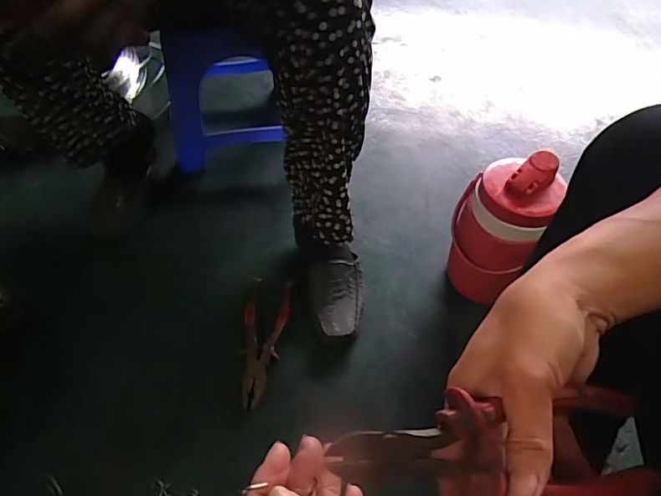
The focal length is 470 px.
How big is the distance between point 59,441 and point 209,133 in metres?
0.542

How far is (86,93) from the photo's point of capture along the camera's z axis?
2.254 feet

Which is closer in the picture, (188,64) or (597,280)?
(597,280)

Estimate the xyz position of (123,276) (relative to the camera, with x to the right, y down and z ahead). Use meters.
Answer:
(-0.322, 0.044, 0.735)

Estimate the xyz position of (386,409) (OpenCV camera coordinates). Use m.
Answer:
(0.074, 0.211, 0.618)

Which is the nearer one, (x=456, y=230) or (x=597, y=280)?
(x=597, y=280)

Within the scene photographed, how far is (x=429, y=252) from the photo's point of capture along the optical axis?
0.789 meters

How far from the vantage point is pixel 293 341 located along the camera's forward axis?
2.184 feet

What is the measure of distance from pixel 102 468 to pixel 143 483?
54 mm

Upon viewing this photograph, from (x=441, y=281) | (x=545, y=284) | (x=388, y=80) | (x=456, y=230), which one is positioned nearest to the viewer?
(x=545, y=284)

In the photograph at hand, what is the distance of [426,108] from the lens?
1.043 meters

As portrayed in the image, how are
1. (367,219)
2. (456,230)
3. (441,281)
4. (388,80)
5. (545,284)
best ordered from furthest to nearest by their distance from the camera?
(388,80)
(367,219)
(441,281)
(456,230)
(545,284)

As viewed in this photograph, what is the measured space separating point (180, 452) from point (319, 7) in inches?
20.80

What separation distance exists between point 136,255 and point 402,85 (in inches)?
27.02

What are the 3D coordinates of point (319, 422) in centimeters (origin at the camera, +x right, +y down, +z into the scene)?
(-1.4, 22.5, 60.7)

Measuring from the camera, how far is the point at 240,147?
34.96 inches

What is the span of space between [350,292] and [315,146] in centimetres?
22.6

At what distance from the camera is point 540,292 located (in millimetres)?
236

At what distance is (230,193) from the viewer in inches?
33.80

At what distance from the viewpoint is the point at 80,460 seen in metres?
0.570

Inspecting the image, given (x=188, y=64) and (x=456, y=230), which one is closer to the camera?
(x=456, y=230)

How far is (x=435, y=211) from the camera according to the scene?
2.780 feet

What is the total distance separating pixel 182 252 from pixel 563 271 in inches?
25.30
